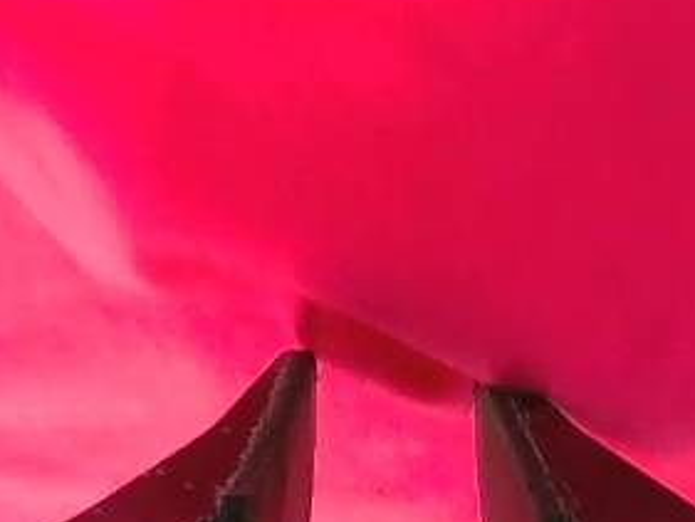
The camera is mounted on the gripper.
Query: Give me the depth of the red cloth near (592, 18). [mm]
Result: 126 millimeters
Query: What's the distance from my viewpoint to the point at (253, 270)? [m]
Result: 0.149 meters
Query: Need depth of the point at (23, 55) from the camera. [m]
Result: 0.139 meters
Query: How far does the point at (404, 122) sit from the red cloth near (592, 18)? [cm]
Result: 3.0 centimeters
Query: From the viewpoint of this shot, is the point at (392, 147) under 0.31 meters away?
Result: Yes
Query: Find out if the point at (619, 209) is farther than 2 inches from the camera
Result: Yes
